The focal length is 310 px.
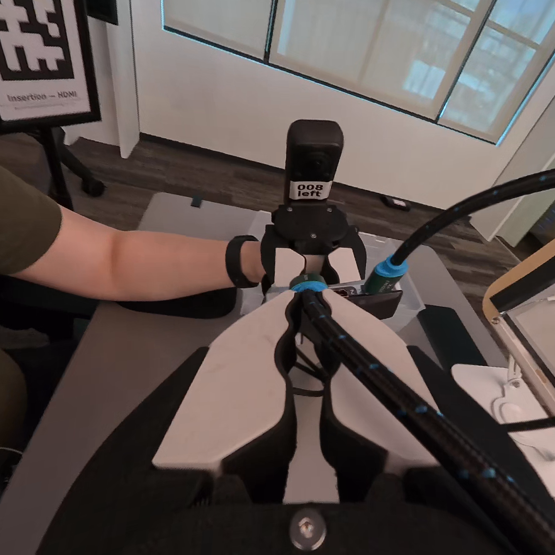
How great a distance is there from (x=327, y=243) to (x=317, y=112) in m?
2.774

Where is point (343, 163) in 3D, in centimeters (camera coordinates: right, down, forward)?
(65.2, -103.5, 297.3)

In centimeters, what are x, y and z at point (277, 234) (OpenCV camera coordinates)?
(0.4, -3.8, 30.3)

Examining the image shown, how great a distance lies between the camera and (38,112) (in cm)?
77.8

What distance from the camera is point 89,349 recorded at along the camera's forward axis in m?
0.432

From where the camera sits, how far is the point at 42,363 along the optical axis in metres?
0.527

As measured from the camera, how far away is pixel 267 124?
2.771 m

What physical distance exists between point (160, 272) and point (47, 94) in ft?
2.016

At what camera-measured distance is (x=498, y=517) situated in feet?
0.149

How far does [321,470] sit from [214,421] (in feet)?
1.170

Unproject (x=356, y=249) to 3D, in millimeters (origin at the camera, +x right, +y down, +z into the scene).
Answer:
(78, -25, 292)

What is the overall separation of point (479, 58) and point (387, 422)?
3499mm

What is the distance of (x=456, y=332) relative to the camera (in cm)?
61.3

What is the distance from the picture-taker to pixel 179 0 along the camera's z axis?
2.388 metres

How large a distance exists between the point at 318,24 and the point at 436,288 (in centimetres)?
252.3

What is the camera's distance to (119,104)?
2333 millimetres

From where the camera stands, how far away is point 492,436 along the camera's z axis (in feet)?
0.196
